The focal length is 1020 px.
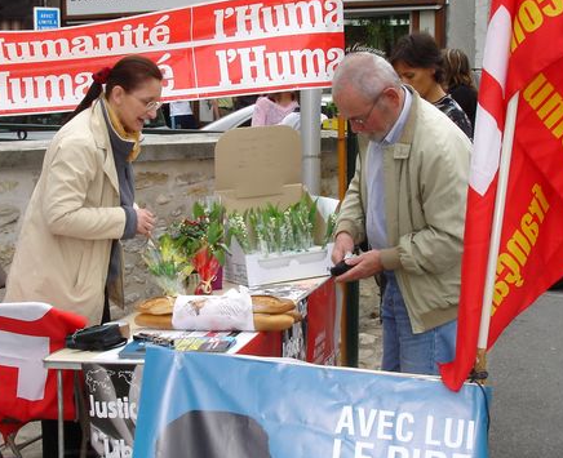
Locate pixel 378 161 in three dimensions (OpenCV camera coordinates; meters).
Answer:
(0.35, -0.24, 3.70)

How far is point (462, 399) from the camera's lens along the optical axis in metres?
2.45

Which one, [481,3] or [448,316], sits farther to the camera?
[481,3]

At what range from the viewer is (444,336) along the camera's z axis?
3.62m

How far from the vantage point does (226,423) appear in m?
2.52

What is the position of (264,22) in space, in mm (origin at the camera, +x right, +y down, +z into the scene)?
(-100, -1180, 5838)

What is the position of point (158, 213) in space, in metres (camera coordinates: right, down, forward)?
(-0.82, -0.10, 6.75)

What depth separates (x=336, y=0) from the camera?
219 inches

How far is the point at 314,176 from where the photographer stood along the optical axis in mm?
5666

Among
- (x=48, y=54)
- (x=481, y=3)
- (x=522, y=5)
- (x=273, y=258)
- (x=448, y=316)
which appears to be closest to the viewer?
(x=522, y=5)

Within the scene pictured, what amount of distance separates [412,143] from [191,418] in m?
1.42

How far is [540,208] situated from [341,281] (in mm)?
1166

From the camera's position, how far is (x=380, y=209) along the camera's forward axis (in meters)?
3.75

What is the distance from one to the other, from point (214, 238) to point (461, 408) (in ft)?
6.81

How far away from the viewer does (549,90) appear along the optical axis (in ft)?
8.51

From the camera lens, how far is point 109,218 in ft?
13.1

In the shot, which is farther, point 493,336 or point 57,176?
point 57,176

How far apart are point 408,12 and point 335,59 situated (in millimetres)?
12624

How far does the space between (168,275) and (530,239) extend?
1.78 metres

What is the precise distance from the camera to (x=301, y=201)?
4.65m

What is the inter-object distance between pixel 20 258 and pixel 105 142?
0.58 m

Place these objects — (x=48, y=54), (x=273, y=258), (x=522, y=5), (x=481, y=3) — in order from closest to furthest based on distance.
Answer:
(x=522, y=5), (x=273, y=258), (x=48, y=54), (x=481, y=3)
